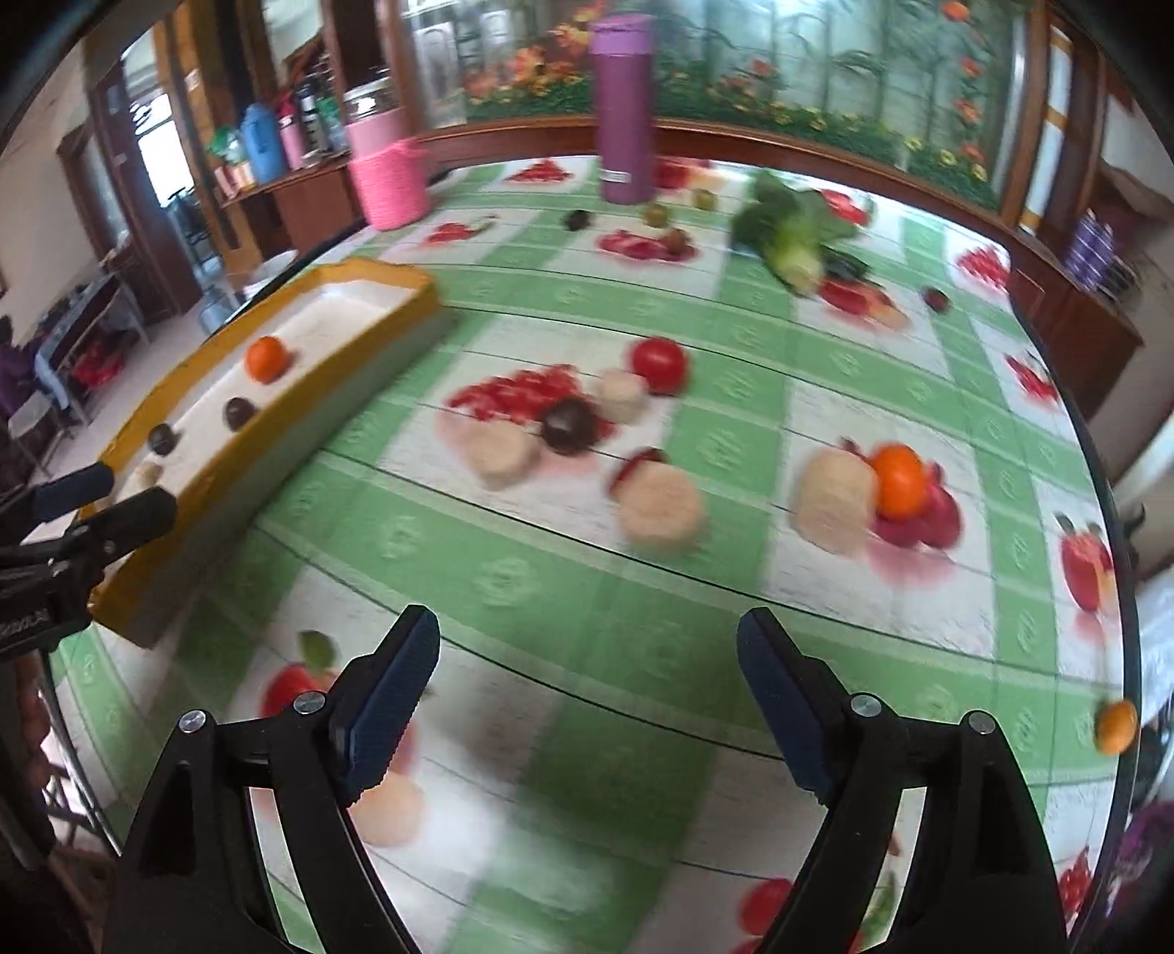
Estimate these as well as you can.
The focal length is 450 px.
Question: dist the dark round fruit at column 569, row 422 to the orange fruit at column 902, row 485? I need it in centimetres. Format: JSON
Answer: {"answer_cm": 15.5}

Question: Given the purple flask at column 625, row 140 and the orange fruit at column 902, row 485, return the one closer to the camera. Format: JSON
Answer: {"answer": "orange fruit"}

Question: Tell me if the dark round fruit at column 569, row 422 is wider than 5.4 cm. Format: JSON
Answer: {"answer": false}

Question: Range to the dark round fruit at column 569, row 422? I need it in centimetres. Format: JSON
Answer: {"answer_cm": 20.2}

